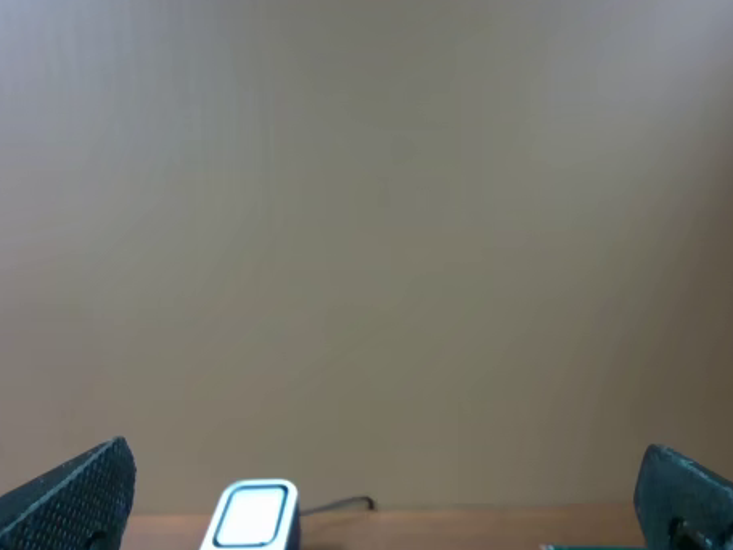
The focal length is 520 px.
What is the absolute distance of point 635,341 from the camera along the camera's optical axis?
0.603m

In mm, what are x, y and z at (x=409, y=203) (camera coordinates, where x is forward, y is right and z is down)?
(610, 51, -84)

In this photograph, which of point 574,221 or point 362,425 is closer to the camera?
point 574,221

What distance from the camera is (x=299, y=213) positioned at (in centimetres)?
63.0

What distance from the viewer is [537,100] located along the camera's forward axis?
56.9 centimetres

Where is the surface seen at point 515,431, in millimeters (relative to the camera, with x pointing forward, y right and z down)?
(643, 186, 196)

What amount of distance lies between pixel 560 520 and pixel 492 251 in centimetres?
33.9

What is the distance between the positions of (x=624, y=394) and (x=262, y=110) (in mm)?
549

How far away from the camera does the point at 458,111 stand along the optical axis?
583mm

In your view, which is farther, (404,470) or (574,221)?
(404,470)

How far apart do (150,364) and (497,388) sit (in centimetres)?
45.0

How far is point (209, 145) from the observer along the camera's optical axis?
630mm

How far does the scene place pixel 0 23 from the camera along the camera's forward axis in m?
0.639

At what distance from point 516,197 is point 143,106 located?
0.455 metres

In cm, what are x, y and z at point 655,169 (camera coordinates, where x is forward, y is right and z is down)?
(56.5, 32.1, -11.7)

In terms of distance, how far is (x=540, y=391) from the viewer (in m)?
0.629

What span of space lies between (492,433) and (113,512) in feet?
2.014

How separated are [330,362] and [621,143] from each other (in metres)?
0.426

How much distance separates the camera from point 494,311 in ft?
2.030

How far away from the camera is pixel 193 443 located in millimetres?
706
